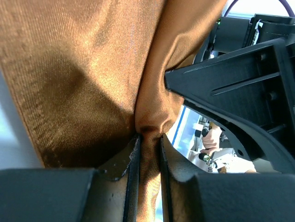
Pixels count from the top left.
Euclidean point (x=146, y=167)–the napkin at (x=83, y=69) (mm):
80
point (x=275, y=148) depth (from camera) (mm):
129
point (x=108, y=138) camera range (mm):
122
lens-to-napkin at (x=83, y=69) distance (mm):
89
depth at point (x=130, y=112) (mm):
135
point (x=189, y=98) range from camera (mm):
132
point (x=213, y=35) z-depth (mm):
326
camera range to point (x=146, y=167) (mm):
132
